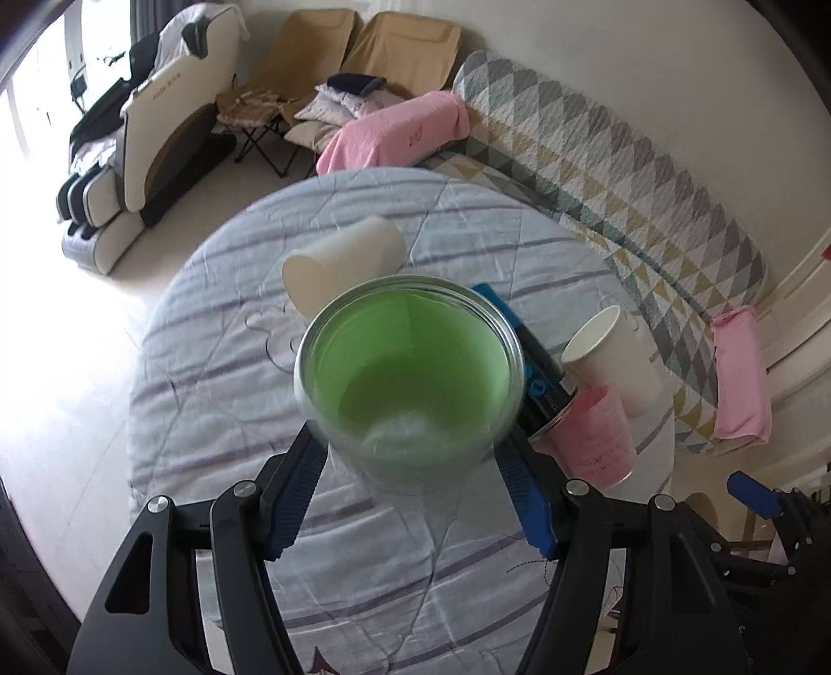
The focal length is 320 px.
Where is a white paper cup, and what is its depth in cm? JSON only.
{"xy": [370, 249], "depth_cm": 22.8}
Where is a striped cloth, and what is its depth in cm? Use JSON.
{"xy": [437, 584], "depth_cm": 17.2}
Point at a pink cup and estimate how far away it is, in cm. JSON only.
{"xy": [590, 444], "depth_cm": 19.4}
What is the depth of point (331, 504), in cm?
19.0
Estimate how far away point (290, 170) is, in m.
1.441
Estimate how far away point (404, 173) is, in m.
0.371
